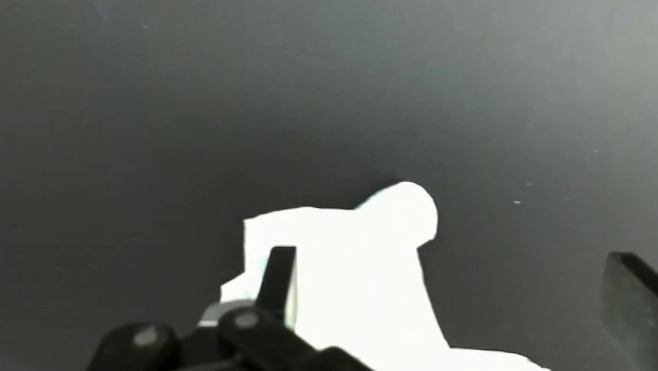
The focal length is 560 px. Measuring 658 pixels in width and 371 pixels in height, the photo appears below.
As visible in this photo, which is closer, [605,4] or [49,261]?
[605,4]

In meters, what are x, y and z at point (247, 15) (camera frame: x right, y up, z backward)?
(-0.046, 0.096, -0.326)

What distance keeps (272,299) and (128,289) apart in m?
0.28

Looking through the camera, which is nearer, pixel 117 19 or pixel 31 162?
pixel 117 19

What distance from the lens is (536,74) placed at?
1.052 feet

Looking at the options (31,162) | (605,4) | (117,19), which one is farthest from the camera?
(31,162)

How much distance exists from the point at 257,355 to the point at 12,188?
32.8 centimetres

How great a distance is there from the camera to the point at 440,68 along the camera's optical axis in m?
0.32

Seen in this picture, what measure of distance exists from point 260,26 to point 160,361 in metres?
0.26

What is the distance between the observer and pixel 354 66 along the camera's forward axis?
1.078 ft

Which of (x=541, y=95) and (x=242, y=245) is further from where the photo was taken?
(x=242, y=245)

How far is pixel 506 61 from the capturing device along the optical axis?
320 mm

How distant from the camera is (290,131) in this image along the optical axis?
34.3 cm

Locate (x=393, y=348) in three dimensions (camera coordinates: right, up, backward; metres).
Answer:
(0.043, -0.108, -0.370)

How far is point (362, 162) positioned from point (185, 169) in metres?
0.11

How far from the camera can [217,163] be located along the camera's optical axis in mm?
352

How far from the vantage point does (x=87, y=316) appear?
391 millimetres

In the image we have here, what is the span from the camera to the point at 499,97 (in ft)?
1.07

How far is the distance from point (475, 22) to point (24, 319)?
0.35 m

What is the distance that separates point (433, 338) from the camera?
14.60 inches

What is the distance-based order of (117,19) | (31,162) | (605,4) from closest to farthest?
(605,4) → (117,19) → (31,162)

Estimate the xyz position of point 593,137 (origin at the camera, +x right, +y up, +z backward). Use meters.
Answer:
(0.155, 0.028, -0.327)

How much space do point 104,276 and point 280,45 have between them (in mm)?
194
